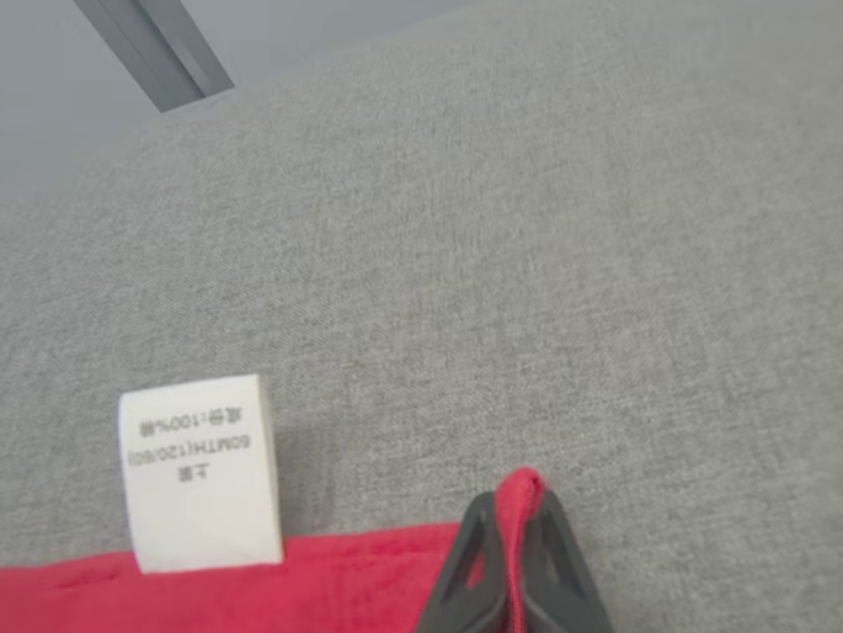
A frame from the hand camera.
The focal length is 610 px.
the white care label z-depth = 0.103 m
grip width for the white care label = 0.027 m
